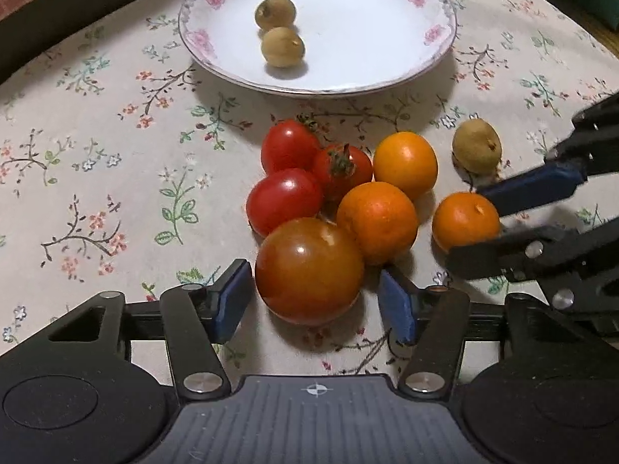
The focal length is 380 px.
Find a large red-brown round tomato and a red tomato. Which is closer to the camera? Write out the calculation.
Large red-brown round tomato: at (310, 267), depth ≈ 12.6 cm
Red tomato: at (287, 195), depth ≈ 15.6 cm
Comparison: 12.6 < 15.6
Closer to the camera: large red-brown round tomato
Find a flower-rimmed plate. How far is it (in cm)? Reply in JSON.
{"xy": [374, 22], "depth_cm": 24.3}
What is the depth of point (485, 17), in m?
0.26
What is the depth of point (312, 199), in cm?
15.9
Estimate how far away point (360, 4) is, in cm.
25.4
